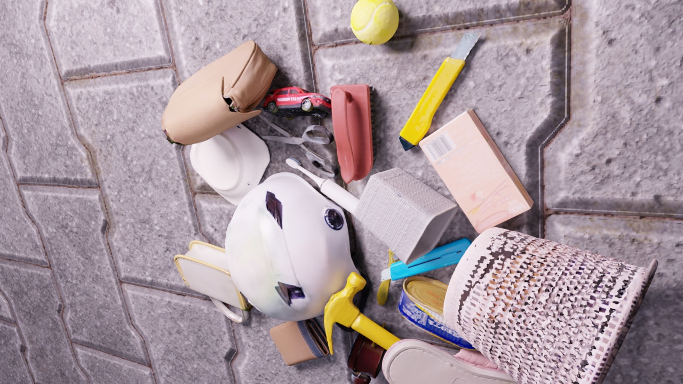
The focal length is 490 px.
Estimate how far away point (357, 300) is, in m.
0.860
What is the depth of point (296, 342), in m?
0.947
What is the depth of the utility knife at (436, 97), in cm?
67.6
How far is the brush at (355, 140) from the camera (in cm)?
73.2
